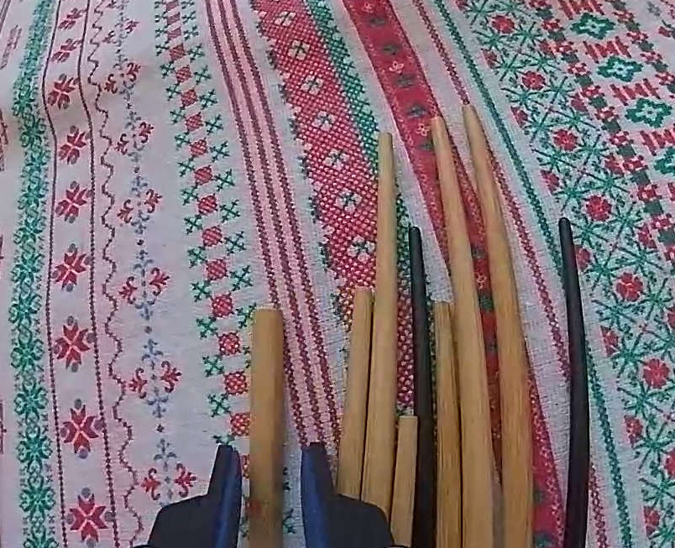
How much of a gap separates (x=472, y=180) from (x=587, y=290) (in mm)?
42

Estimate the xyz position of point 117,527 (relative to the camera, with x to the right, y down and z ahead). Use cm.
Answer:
(-6.3, 7.3, 12.7)

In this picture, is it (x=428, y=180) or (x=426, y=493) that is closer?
(x=426, y=493)

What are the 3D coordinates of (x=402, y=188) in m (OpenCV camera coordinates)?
(0.018, -0.023, 0.139)

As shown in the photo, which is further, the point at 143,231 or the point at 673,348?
the point at 143,231

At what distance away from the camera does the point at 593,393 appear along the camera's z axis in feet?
0.358

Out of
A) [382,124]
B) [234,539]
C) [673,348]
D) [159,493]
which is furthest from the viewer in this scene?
[382,124]

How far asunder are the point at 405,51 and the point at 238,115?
0.187 feet

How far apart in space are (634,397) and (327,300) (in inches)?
3.18

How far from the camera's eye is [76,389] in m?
0.147

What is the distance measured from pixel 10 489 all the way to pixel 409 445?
0.451ft

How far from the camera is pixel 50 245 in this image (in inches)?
6.75

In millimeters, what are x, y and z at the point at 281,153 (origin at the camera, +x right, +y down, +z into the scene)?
(-16, -36, 151)

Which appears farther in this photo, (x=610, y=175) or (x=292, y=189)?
(x=292, y=189)

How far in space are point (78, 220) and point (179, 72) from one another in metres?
0.065

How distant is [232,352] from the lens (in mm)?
136

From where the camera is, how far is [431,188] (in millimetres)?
137

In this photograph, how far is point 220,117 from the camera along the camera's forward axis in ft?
0.534

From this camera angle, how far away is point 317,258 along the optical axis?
13.7 centimetres

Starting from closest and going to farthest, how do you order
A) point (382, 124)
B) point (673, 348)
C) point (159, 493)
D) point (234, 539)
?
point (234, 539)
point (673, 348)
point (159, 493)
point (382, 124)

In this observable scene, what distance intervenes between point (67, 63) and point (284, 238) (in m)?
0.143

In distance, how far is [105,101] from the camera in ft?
0.600

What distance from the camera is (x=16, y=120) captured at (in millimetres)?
198
